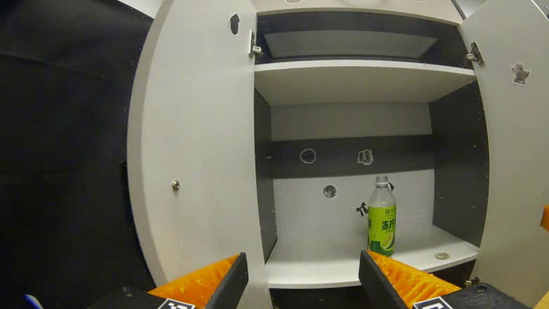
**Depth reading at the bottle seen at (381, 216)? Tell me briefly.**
15.3 inches from the camera.

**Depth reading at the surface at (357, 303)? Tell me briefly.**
18.6 inches from the camera.

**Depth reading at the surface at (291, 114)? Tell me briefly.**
24.0 inches from the camera.

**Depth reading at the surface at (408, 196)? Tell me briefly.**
22.3 inches from the camera.

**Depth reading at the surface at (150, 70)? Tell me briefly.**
4.8 inches from the camera.

